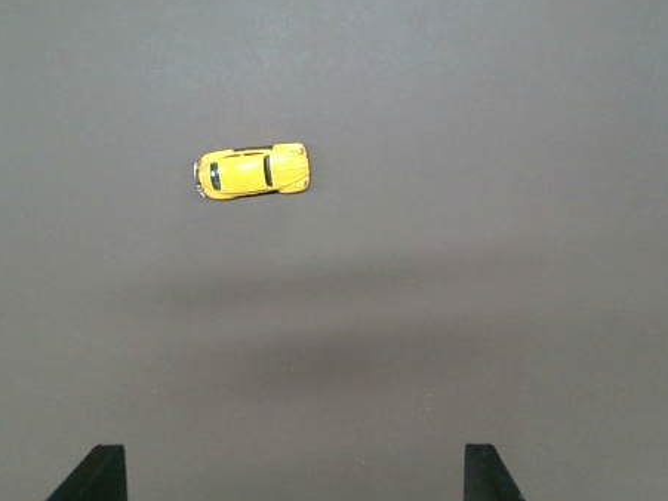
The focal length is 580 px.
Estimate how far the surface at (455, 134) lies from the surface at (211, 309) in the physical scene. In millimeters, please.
301mm
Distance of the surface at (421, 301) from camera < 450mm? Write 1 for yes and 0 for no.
0
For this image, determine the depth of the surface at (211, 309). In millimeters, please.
587mm
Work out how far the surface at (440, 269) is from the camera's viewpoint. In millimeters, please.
587mm
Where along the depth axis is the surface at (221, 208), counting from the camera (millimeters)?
567mm
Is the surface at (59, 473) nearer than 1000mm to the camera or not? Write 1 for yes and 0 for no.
1
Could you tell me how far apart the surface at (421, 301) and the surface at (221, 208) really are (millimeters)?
224mm
